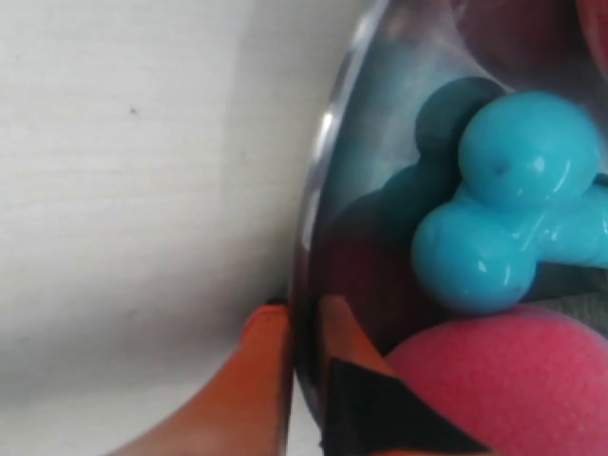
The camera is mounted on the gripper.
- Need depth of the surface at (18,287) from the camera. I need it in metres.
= 0.095
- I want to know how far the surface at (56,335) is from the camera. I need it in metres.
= 0.102
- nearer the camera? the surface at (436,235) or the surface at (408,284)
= surface at (436,235)
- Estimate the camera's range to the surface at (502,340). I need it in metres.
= 0.099
